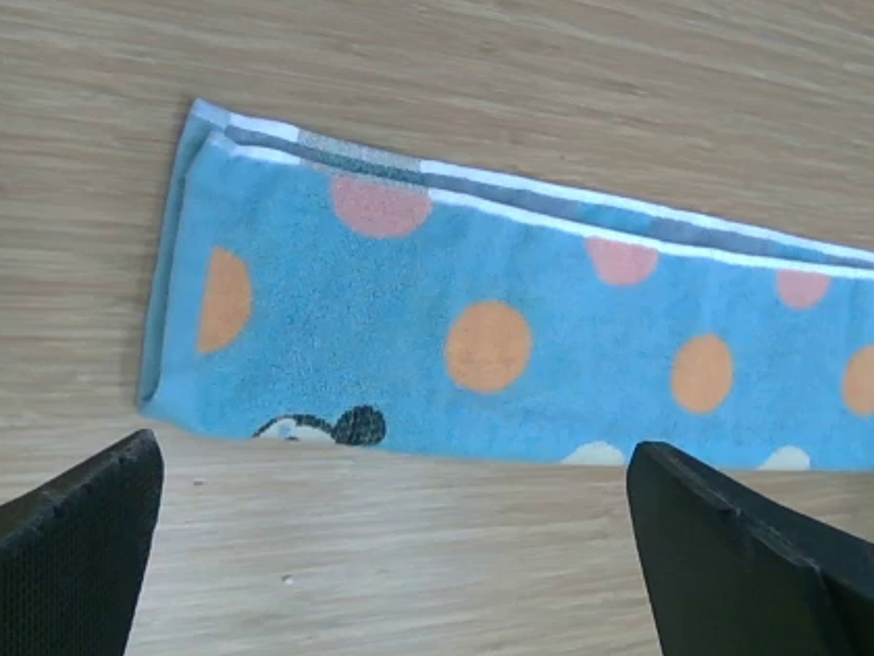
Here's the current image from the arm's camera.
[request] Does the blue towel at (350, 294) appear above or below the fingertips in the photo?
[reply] The blue towel at (350, 294) appears above the fingertips in the photo.
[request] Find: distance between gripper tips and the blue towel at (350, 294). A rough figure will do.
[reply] Distance is 207 mm.
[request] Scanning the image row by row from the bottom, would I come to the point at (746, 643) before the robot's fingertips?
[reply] Yes.
